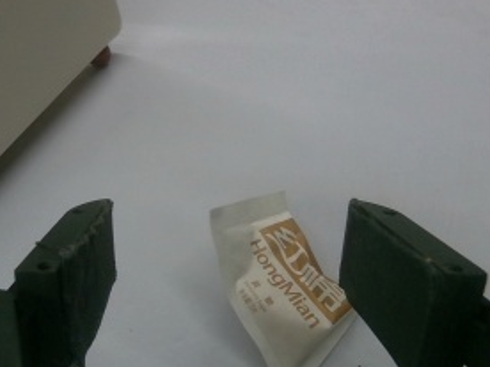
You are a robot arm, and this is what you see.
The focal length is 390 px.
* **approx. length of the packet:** 62 mm
